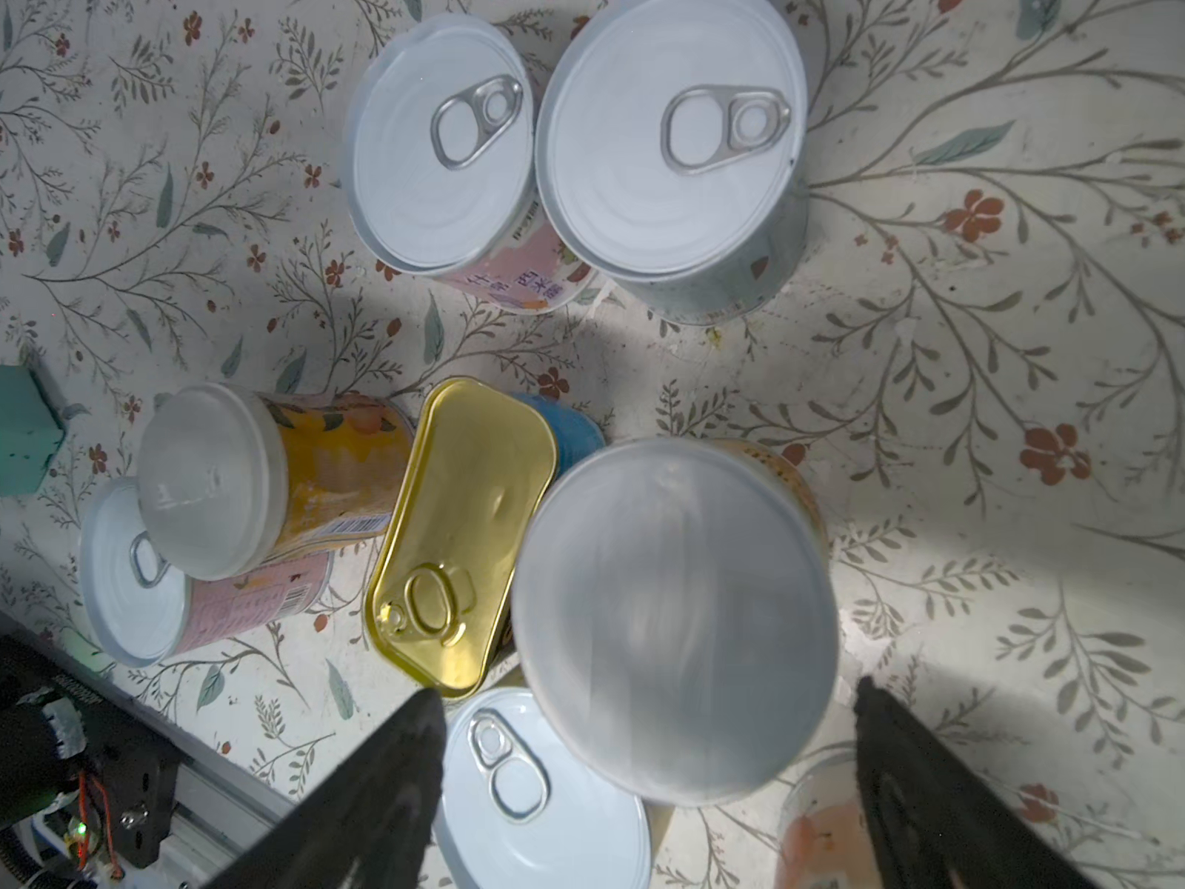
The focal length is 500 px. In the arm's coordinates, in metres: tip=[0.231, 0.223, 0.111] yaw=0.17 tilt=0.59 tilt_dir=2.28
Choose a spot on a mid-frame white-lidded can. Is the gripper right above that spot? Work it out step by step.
Mid-frame white-lidded can: at (676, 616)
Spot straight below the gripper: (665, 690)
Error right in the image ~ 0.003 m
Error up in the image ~ 0.015 m
Image right, in the arm's axes = (cos(yaw), sin(yaw)) = (cos(0.17), sin(0.17)) = (0.986, 0.169)
Image up, in the arm's axes = (-sin(yaw), cos(yaw)) = (-0.169, 0.986)
Move = error right * image right + error up * image up = 0.003 * (0.986, 0.169) + 0.015 * (-0.169, 0.986) = (0.000, 0.015) m
Goal = tip + move = (0.231, 0.223) + (0.000, 0.015) = (0.231, 0.238) m
Length of the move = sqrt(0.000**2 + 0.015**2) = 0.015 m
Lined up (within 0.02 m)? 0.015 < 0.02, so yes
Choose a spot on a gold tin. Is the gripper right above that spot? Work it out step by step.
Gold tin: at (461, 530)
Spot straight below the gripper: (665, 690)
Error right in the image ~ -0.085 m
Error up in the image ~ 0.023 m
Image right, in the arm's axes = (cos(yaw), sin(yaw)) = (cos(0.17), sin(0.17)) = (0.986, 0.169)
Image up, in the arm's axes = (-sin(yaw), cos(yaw)) = (-0.169, 0.986)
Move = error right * image right + error up * image up = -0.085 * (0.986, 0.169) + 0.023 * (-0.169, 0.986) = (-0.088, 0.008) m
Goal = tip + move = (0.231, 0.223) + (-0.088, 0.008) = (0.143, 0.231) m
Length of the move = sqrt((-0.088)**2 + 0.008**2) = 0.088 m
Lined up (within 0.02 m)? 0.088 >= 0.02, so no
